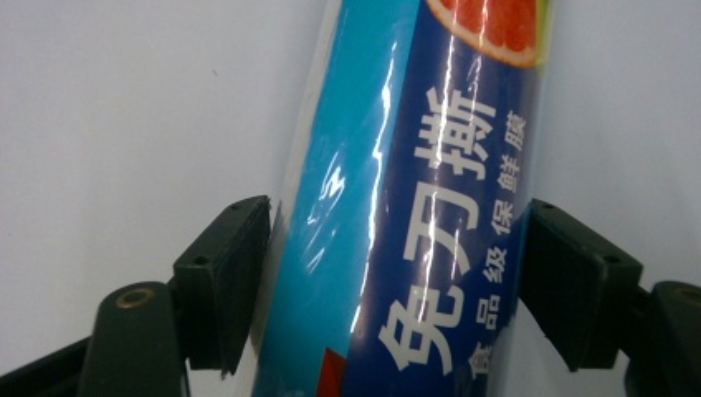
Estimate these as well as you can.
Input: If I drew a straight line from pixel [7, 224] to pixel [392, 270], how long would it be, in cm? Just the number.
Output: 17
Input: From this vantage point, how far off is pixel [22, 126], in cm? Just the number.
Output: 16
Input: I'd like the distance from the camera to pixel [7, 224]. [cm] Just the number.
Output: 15
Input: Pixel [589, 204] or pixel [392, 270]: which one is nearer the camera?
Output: pixel [392, 270]
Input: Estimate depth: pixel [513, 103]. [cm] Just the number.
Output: 7
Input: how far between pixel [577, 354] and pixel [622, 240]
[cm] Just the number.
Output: 6
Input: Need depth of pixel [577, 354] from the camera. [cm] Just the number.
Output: 7
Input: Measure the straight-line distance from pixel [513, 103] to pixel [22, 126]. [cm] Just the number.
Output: 20
